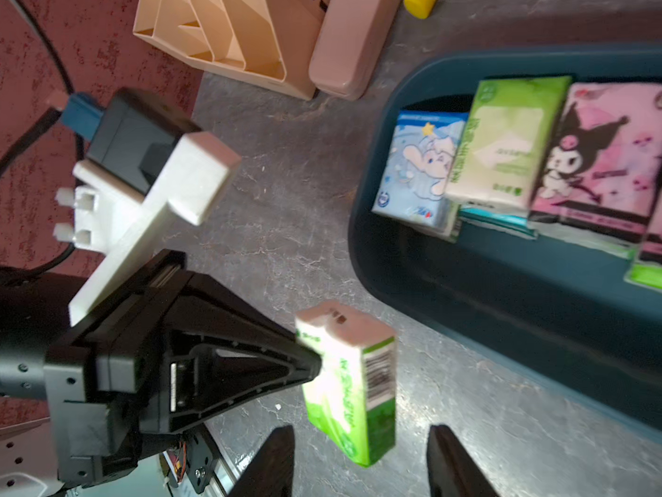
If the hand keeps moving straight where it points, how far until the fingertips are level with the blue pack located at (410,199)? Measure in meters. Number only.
0.156

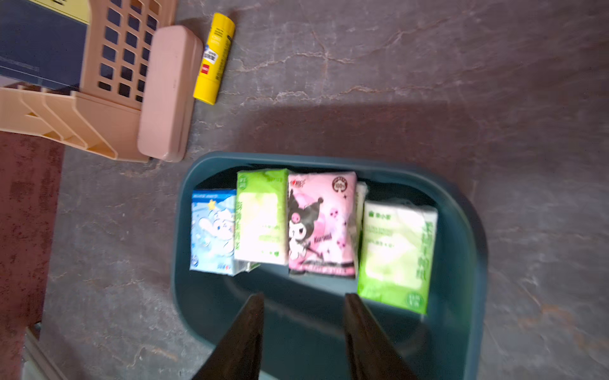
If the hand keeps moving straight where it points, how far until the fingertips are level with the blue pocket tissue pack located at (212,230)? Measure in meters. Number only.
0.096

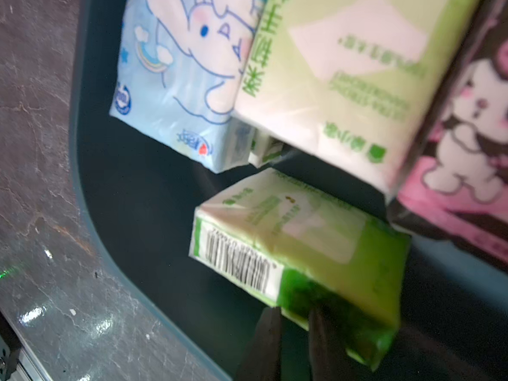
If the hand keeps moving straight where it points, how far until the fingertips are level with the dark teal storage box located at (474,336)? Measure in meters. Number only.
0.016

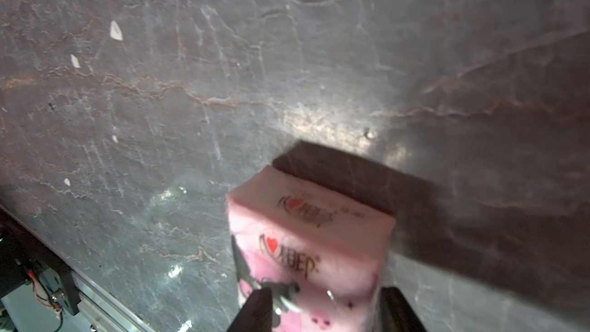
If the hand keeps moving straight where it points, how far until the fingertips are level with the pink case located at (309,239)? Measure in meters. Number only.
0.005

